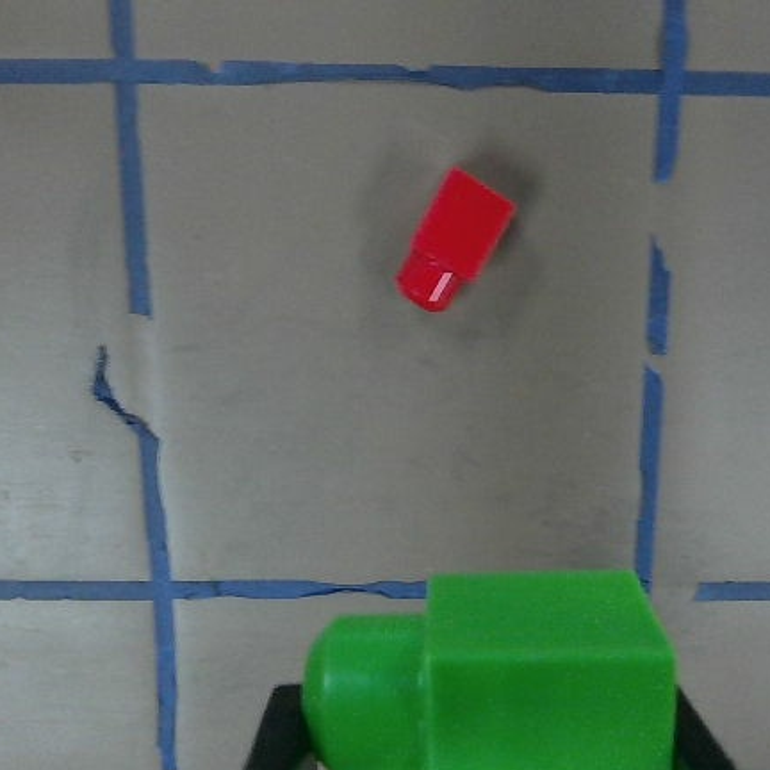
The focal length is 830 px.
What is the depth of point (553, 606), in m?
0.132
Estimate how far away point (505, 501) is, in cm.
40.6
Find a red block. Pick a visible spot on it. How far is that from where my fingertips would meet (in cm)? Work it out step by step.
Where the fingertips would meet: pixel (474, 726), depth ≈ 16.0 cm
Red block: pixel (467, 218), depth ≈ 35.0 cm
Ahead = object depth − fingertip depth = 35.0 − 16.0 = 19.0 cm
Right of the fingertips ≈ 1.1 cm
Down from the fingertips ≈ -14.6 cm
Distance = √(ahead² + right² + down²) = √(19.0² + 1.1² + (-14.6)²) = 24.0 cm
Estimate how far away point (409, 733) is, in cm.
12.7
